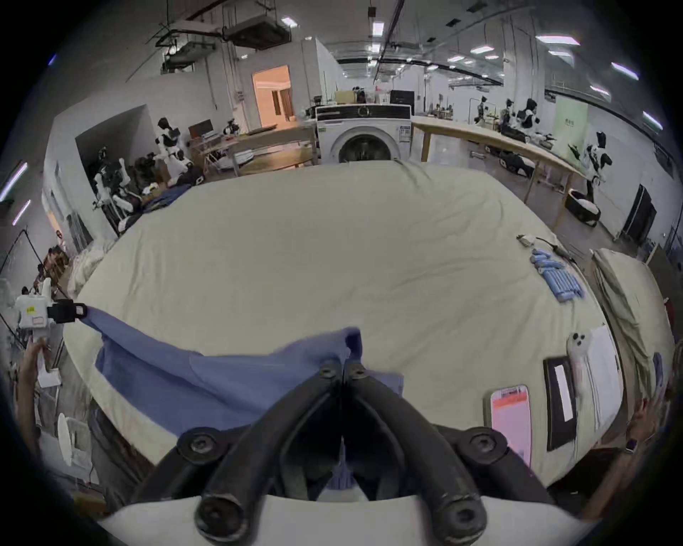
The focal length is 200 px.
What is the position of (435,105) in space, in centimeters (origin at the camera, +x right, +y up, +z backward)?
(333.9, 593.1, -499.5)

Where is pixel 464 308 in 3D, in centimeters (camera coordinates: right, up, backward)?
(20.4, -5.9, -29.3)

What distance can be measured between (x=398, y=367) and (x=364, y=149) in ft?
4.346

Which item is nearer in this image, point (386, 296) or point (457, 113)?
point (386, 296)

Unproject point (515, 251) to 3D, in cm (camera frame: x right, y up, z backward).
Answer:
(42.8, 5.3, -37.6)

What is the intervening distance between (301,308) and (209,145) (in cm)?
492.7

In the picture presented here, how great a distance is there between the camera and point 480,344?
0.813 ft

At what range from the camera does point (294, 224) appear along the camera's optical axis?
498 millimetres

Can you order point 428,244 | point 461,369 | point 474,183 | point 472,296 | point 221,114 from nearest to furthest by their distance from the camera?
point 461,369, point 472,296, point 428,244, point 474,183, point 221,114

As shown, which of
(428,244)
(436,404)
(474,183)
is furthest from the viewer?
(474,183)

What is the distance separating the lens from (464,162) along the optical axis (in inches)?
110.54

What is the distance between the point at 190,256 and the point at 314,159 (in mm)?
1386

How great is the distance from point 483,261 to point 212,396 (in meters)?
0.537

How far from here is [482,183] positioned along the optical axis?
650mm

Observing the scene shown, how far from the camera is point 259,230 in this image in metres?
0.495

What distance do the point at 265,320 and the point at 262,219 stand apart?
342 millimetres

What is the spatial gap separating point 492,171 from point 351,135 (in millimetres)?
2992

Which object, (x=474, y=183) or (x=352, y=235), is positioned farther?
(x=474, y=183)

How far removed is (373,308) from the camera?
1.022 feet

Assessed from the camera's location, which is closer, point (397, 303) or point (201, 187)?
point (397, 303)

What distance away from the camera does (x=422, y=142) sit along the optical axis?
1.107 meters

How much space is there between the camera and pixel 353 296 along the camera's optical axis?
33.0 centimetres

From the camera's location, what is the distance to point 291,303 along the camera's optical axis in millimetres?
328
